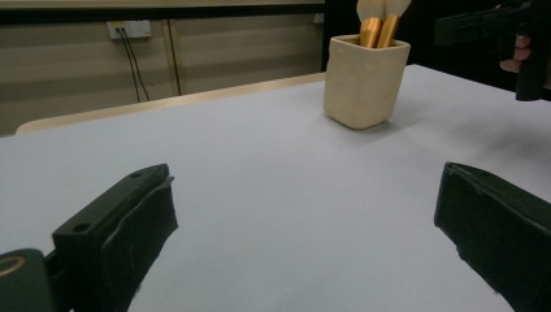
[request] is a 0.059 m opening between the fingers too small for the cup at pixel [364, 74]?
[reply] Yes
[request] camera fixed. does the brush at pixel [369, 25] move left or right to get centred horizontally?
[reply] Left
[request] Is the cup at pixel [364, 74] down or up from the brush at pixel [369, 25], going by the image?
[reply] Down
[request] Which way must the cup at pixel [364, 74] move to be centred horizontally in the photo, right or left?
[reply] Left
